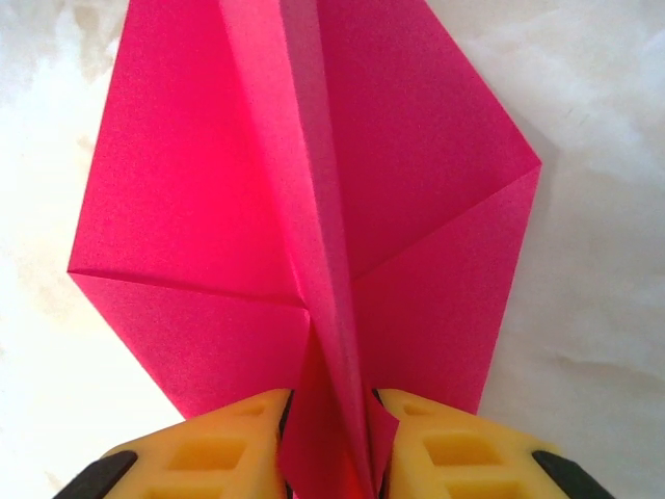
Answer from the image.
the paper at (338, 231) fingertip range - 40 millimetres
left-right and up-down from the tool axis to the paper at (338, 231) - right by 1 millimetre and up by 37 millimetres
